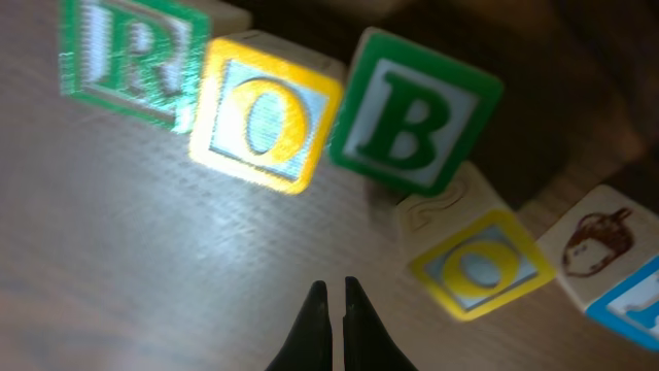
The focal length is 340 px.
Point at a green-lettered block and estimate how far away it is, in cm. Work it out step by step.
Pixel: (419, 101)
Edges: (385, 183), (437, 53)
Apparent size = √((437 - 385)² + (183 - 53)²) = 140 px
True size ≈ 3.0 cm
Depth = focal length × true size / apparent size = 340 × 3.0 / 140 = 7.3 cm
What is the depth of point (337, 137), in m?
0.076
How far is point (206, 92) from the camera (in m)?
0.073
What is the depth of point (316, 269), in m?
0.132
